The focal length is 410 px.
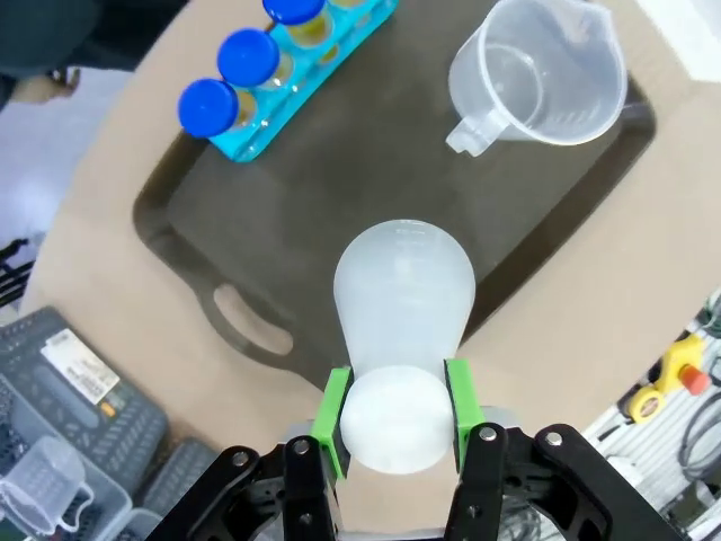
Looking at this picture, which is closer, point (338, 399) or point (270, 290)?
point (338, 399)

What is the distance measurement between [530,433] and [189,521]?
1.340ft

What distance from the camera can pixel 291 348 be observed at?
1.205 feet

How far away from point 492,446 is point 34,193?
179.7cm

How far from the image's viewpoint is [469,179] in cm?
32.0

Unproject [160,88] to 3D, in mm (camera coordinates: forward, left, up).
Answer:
(300, 177, 164)

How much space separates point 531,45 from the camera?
26.9 cm

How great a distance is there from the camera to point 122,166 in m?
0.32

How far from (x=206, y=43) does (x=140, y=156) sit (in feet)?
0.38

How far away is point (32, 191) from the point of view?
4.006ft

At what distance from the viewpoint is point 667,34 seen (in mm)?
270

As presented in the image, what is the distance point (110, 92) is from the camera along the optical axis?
3.683 feet

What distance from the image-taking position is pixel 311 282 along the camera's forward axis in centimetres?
34.9

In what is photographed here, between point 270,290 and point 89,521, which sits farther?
point 89,521

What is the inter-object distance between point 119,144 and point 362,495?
1.484 ft

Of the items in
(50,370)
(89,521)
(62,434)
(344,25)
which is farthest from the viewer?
(89,521)

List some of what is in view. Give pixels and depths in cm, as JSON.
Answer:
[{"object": "flask", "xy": [403, 295], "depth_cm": 17.3}]

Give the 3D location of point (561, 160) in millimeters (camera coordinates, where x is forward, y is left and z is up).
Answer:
(312, -169, 100)
